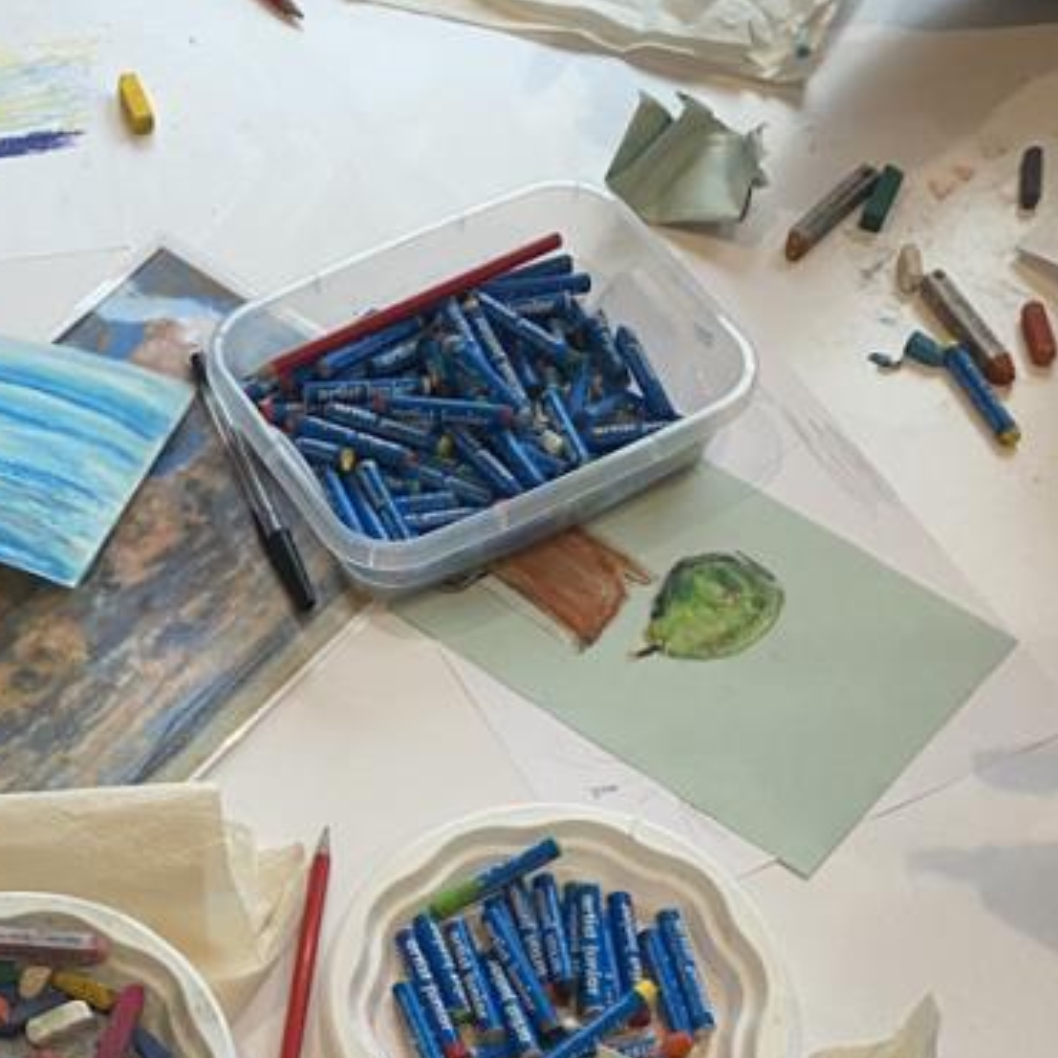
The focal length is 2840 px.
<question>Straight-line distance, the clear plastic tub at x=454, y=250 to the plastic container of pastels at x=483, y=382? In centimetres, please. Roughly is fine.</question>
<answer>approx. 10 cm</answer>
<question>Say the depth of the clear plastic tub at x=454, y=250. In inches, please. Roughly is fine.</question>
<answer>approx. 56 in</answer>
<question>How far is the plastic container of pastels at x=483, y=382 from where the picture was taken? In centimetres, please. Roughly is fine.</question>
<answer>approx. 136 cm</answer>
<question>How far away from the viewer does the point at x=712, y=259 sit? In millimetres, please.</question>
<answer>approx. 1426 mm</answer>
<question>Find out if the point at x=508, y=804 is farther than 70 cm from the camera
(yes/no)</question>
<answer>yes</answer>
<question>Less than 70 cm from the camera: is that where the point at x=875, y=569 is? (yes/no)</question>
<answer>no</answer>
